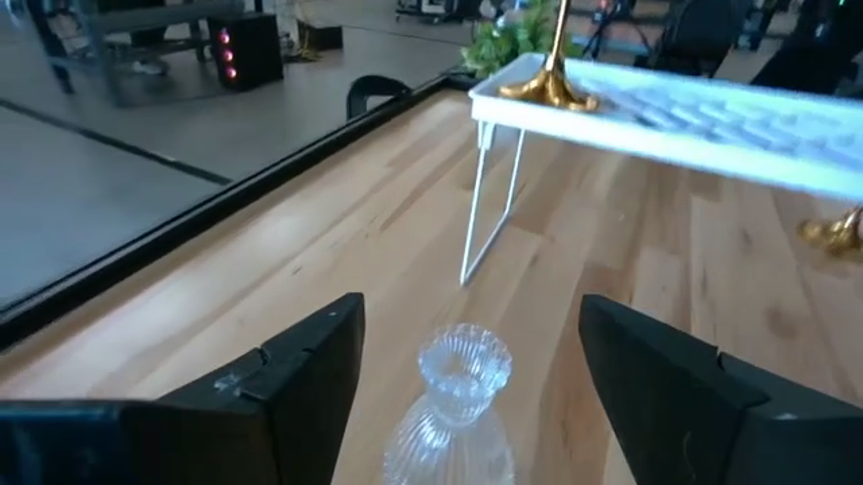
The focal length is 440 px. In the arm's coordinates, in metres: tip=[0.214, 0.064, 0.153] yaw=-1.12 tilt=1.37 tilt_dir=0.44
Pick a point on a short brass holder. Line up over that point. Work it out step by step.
Short brass holder: at (546, 89)
Going straight down, the gripper lands: below the image
Gap right in the image ≈ 0.058 m
Gap up in the image ≈ 0.200 m
Image right, in the arm's axes = (cos(yaw), sin(yaw)) = (cos(-1.12), sin(-1.12)) = (0.436, -0.900)
Image up, in the arm's axes = (-sin(yaw), cos(yaw)) = (0.900, 0.436)
Move = gap right · image right + gap up · image up = 0.058 · (0.436, -0.900) + 0.200 · (0.900, 0.436) = (0.205, 0.035) m
Goal = tip + move = (0.214, 0.064) + (0.205, 0.035) = (0.419, 0.099) m
Distance to move = √(0.205² + 0.035²) = 0.208 m
Lined up already (within 0.02 m)? 0.208 ≥ 0.02, so no
